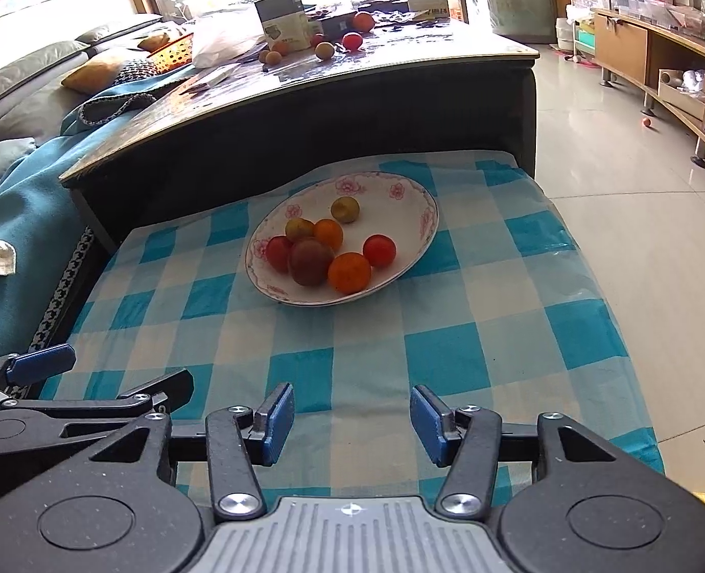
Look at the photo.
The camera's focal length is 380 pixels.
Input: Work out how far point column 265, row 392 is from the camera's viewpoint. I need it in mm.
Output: 282 millimeters
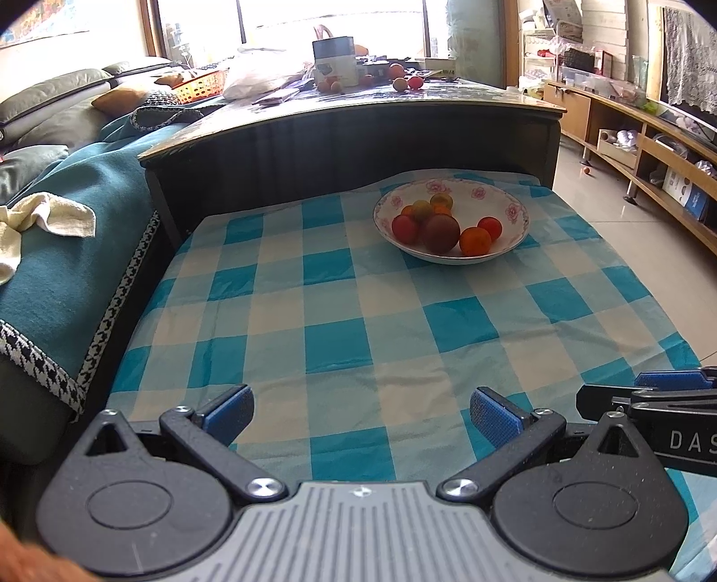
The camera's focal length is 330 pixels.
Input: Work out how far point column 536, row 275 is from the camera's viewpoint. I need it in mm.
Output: 320 millimeters
